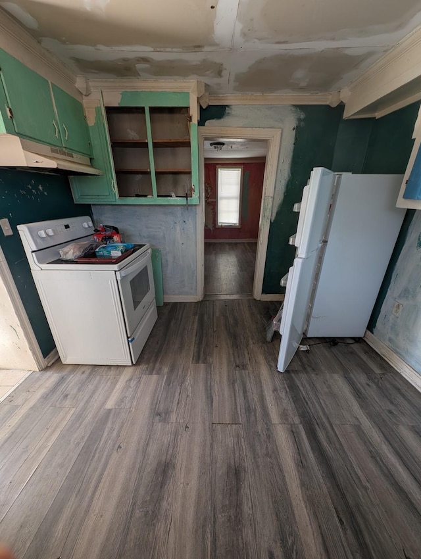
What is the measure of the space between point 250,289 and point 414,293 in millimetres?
1884

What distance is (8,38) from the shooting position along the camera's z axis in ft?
4.00

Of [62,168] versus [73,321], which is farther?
[73,321]

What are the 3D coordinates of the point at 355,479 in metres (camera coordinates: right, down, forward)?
(0.78, 1.07, 1.10)

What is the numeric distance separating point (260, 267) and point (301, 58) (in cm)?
194

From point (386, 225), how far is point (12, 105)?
2.79m

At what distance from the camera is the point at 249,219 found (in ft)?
19.7

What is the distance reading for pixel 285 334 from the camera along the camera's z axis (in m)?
1.58

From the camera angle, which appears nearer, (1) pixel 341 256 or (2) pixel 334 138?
(1) pixel 341 256

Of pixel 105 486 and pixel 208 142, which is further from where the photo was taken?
pixel 208 142

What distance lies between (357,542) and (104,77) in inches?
137

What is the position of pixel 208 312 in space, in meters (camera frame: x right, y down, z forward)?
(-0.02, 0.42, 2.66)

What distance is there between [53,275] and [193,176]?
5.20 feet

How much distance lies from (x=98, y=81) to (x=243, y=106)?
1.41m

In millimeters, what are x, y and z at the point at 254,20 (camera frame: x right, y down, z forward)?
(259, -1515, 1197)

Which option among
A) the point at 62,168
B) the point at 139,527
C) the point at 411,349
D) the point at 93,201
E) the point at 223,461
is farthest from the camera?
the point at 93,201

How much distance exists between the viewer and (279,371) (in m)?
1.77

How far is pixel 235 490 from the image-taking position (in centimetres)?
105

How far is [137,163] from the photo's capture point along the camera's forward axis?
7.64ft

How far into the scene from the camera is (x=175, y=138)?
7.28ft

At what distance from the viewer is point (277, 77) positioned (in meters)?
1.79

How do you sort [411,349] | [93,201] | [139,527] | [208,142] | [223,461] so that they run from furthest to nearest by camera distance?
[208,142]
[93,201]
[411,349]
[223,461]
[139,527]

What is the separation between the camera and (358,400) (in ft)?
4.98
